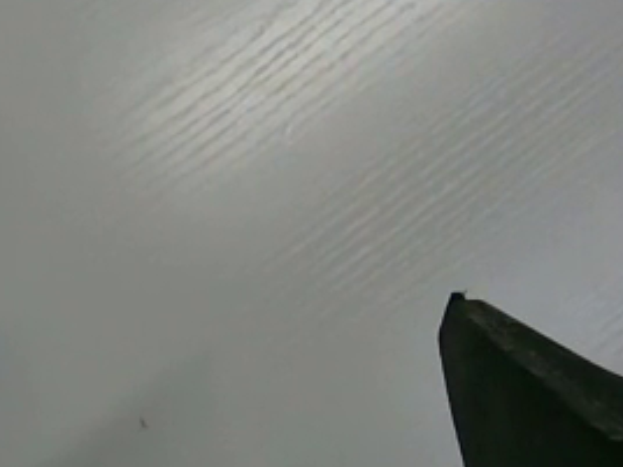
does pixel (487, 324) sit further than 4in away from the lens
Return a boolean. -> true
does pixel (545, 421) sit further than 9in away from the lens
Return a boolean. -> false
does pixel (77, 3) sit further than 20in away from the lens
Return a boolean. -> false
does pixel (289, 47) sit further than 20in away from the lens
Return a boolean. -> false
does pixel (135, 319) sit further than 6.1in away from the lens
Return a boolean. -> true
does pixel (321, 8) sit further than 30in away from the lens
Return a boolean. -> false
